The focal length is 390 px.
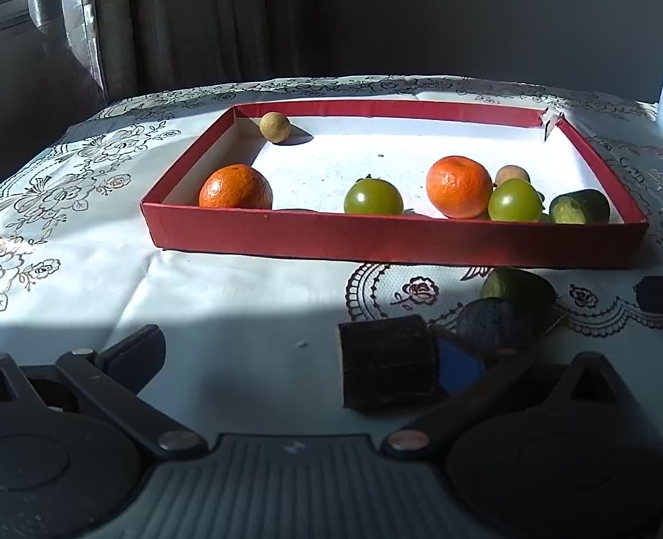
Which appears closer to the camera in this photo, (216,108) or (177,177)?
(177,177)

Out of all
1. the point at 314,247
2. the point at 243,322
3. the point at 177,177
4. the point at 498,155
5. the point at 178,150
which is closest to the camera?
the point at 243,322

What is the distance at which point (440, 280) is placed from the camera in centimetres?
20.6

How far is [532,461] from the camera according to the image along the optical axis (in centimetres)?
5.4

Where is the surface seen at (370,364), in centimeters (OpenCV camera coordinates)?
(1.3, 3.2, 13.0)

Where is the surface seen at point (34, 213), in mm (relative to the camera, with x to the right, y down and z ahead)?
(-262, -44, 272)

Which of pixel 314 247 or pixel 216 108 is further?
pixel 216 108

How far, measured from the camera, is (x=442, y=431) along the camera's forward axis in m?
0.068

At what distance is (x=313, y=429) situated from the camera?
14.4cm

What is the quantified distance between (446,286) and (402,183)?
0.359ft

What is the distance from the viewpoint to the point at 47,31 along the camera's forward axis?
0.476 meters

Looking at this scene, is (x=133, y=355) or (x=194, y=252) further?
(x=194, y=252)

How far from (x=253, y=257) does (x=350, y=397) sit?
116 mm

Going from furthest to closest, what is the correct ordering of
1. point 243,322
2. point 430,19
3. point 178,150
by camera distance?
point 430,19 → point 178,150 → point 243,322

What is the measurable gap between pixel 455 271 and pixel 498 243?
2.9 cm

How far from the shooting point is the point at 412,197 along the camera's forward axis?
0.271 m

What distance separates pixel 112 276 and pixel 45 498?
19.9 cm

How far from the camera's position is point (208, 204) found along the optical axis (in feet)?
0.684

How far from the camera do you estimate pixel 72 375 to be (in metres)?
0.077

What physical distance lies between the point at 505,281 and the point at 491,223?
0.039m

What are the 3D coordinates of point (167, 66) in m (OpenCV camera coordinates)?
(-0.300, -0.372, 0.607)

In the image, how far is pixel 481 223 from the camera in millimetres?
190

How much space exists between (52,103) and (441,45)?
110.2cm
